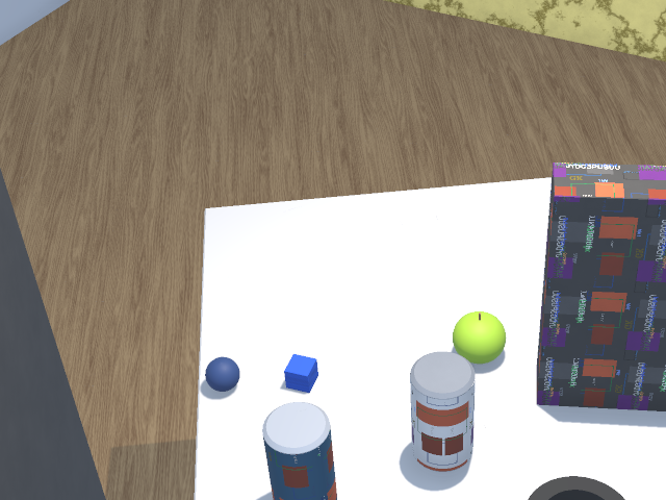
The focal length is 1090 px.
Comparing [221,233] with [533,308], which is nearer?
[533,308]

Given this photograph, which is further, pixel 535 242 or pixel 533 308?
pixel 535 242

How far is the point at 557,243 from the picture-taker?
1068 mm

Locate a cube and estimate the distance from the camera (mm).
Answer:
(301,373), 1243 mm

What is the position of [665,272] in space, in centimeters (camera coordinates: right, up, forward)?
(33.0, -2.2, 107.3)

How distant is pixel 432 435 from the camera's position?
1120 millimetres

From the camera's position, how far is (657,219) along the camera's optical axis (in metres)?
1.03

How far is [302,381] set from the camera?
1.25m

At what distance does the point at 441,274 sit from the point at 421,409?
1.076ft

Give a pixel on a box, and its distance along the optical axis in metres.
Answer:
[631, 283], 1.088 metres

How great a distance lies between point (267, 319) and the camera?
135.7 centimetres

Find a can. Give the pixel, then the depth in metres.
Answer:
(442, 410), 1.092 metres

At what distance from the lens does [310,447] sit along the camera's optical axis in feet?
3.42

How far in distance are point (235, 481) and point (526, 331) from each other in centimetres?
39.5

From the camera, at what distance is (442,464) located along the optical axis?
114.5 centimetres

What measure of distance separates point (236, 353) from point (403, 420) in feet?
0.74

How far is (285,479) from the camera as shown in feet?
3.51

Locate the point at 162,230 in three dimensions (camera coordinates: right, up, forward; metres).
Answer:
(-0.457, 0.052, 2.951)

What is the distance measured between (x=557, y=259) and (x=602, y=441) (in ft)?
0.75
